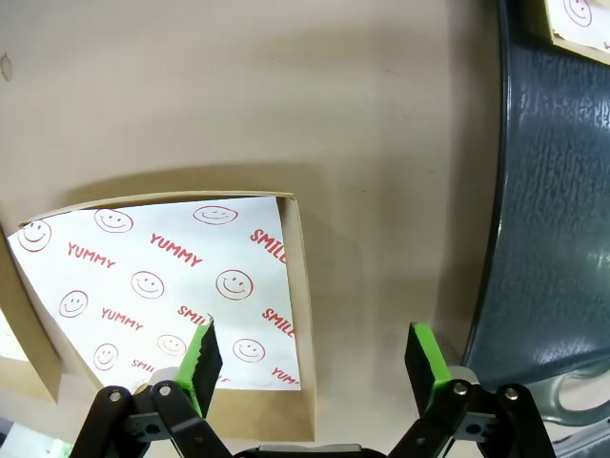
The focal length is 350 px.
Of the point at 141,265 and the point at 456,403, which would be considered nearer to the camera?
the point at 456,403

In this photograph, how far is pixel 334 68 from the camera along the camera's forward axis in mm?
118

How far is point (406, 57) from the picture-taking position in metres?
0.114

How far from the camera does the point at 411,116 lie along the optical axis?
12.4 cm

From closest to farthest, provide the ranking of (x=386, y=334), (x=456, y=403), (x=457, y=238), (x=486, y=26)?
1. (x=456, y=403)
2. (x=486, y=26)
3. (x=457, y=238)
4. (x=386, y=334)

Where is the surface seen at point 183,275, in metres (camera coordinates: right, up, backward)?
(-0.059, -0.018, -0.155)

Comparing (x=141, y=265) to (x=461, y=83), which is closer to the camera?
(x=461, y=83)

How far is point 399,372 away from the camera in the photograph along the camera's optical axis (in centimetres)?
18.4

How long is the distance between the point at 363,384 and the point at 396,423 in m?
0.051

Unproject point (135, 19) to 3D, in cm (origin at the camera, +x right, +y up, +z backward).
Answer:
(-7.0, 8.7, -10.7)

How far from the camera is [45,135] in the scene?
12.7 cm

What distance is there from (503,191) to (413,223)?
1.68 inches

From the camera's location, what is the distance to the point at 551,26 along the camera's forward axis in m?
0.074

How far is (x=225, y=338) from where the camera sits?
0.571ft

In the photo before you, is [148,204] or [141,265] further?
[141,265]

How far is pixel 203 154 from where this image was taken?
133 millimetres

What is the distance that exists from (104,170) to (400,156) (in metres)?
0.129

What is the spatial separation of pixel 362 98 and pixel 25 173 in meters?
0.170

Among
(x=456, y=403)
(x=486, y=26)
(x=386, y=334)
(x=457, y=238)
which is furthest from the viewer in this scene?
(x=386, y=334)

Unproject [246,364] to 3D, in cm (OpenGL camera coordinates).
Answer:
(-3.5, -7.1, -18.2)

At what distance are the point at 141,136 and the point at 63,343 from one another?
0.164 meters

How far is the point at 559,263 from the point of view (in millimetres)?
146

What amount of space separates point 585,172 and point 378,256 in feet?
0.363
